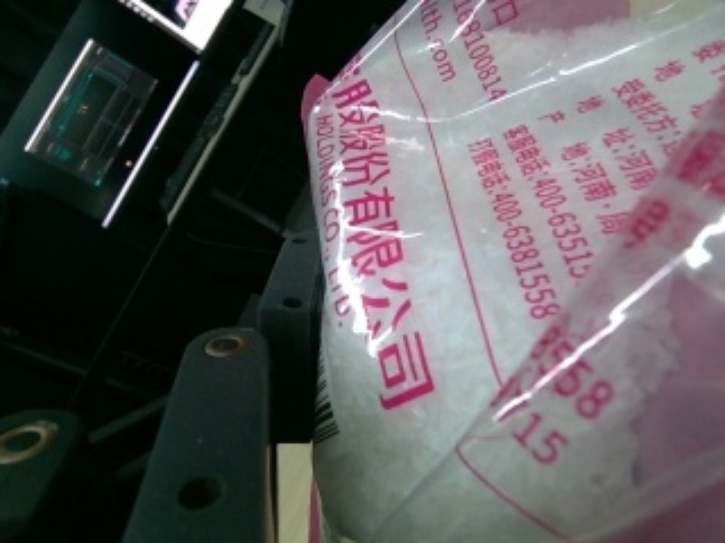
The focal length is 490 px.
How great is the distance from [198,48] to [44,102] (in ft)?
1.421

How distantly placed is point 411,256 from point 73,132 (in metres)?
1.543

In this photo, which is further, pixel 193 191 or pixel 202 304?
pixel 202 304

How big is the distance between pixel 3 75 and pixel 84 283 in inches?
25.82

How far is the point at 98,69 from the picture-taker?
1.334 meters

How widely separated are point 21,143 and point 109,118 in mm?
234

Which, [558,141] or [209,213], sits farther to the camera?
[209,213]

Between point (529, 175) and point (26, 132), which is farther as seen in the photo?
point (26, 132)

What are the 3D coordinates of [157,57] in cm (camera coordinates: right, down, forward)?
(-57.2, -59.8, 137.1)

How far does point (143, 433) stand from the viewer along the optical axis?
6.9cm

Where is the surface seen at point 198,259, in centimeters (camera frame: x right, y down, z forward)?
(-57.4, -4.3, 172.7)

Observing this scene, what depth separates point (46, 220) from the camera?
141.2 centimetres

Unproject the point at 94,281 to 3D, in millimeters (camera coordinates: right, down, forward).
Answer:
(-812, 31, 1493)

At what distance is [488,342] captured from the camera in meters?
0.069

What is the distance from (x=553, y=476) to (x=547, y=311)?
22mm

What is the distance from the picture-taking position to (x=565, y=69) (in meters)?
0.096

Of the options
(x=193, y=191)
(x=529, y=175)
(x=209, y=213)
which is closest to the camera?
(x=529, y=175)

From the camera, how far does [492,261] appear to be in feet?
0.248

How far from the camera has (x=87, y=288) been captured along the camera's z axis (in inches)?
58.92

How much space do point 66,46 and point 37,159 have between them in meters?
0.312

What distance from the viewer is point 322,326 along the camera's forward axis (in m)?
0.082

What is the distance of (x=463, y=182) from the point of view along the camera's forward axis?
3.43 inches

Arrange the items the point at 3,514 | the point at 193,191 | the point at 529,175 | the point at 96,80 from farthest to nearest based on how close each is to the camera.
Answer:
the point at 96,80
the point at 193,191
the point at 529,175
the point at 3,514
